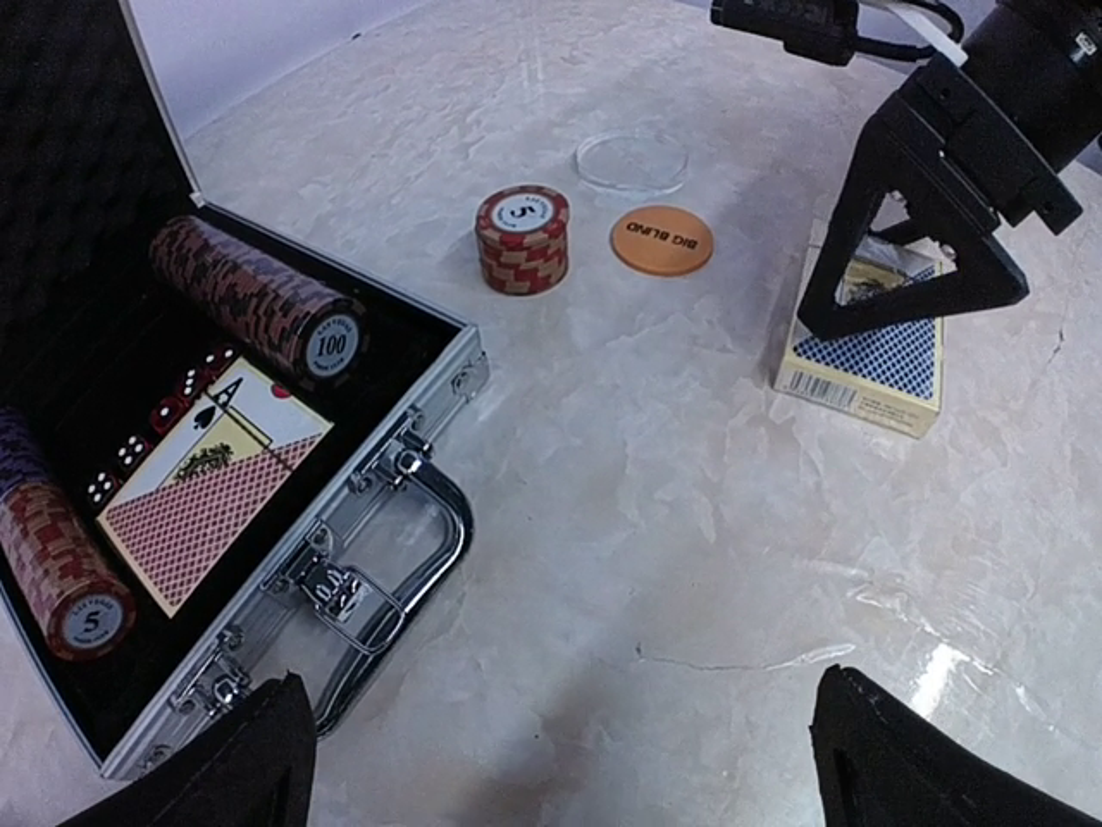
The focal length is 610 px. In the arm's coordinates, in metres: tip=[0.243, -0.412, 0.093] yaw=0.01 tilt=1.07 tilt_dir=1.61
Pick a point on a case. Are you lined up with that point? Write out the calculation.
Case: pixel (93, 164)
Spot straight below the gripper: (579, 747)
Gap right in the image ≈ -0.223 m
Gap up in the image ≈ 0.221 m
Image right, in the arm's axes = (cos(yaw), sin(yaw)) = (cos(0.01), sin(0.01)) = (1.000, 0.010)
Image up, in the arm's axes = (-sin(yaw), cos(yaw)) = (-0.010, 1.000)
Move = gap right × image right + gap up × image up = -0.223 × (1.000, 0.010) + 0.221 × (-0.010, 1.000) = (-0.225, 0.219) m
Target = tip + move = (0.243, -0.412) + (-0.225, 0.219) = (0.018, -0.193) m
Distance to move = √((-0.225)² + 0.219²) = 0.314 m
Lined up (within 0.02 m)? 0.314 ≥ 0.02, so no
